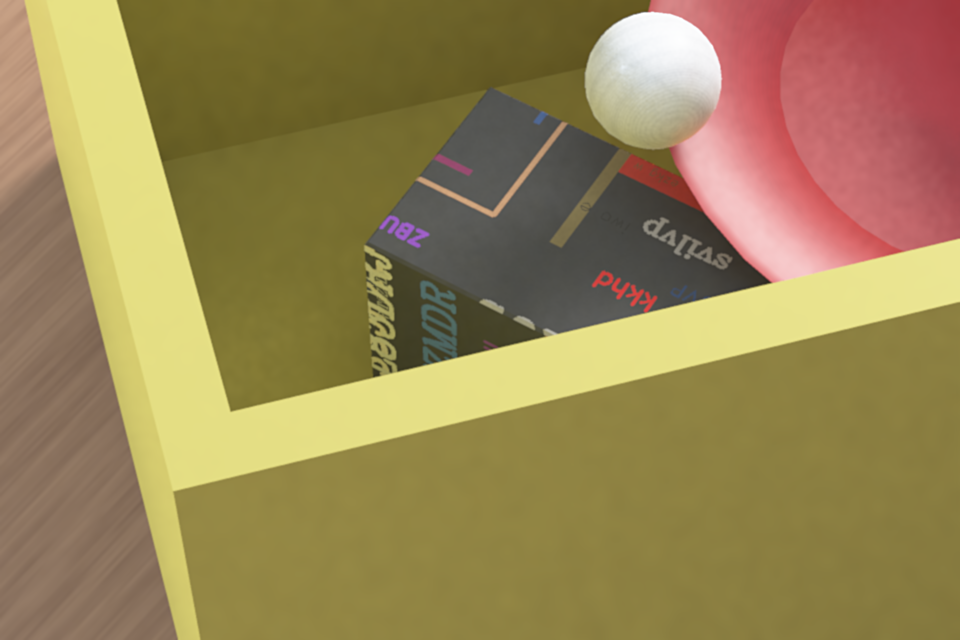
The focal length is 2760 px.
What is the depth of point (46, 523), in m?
0.736
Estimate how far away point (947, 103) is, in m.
0.716
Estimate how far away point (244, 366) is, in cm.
76.1
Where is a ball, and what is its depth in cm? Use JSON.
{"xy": [653, 80], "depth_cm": 65.4}
